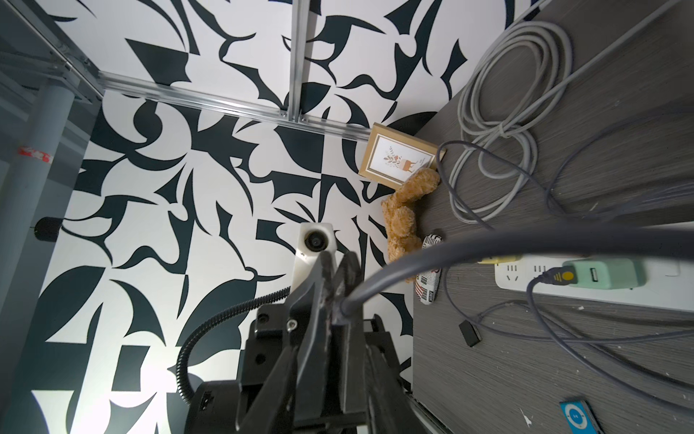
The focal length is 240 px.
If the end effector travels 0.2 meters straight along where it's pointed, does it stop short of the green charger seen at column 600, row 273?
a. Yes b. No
b

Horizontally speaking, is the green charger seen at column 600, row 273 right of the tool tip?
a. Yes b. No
a

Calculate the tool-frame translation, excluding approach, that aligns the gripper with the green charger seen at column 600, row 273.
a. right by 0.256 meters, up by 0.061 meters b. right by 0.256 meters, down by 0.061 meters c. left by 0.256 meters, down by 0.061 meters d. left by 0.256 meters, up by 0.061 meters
b

